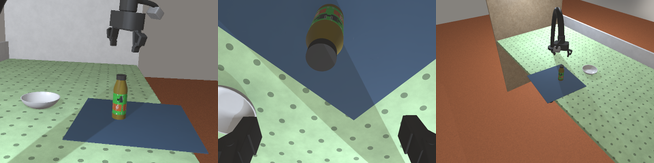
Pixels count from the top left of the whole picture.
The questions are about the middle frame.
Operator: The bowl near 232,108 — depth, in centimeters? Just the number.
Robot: 41.9
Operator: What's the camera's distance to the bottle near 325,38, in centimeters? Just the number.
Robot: 19.8
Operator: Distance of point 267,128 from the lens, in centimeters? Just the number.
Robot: 45.1
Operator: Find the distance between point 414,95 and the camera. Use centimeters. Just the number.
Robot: 37.2
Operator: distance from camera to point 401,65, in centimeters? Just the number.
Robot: 33.7
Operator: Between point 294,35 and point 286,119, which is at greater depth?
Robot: point 286,119
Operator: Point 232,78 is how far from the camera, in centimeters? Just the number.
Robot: 38.0
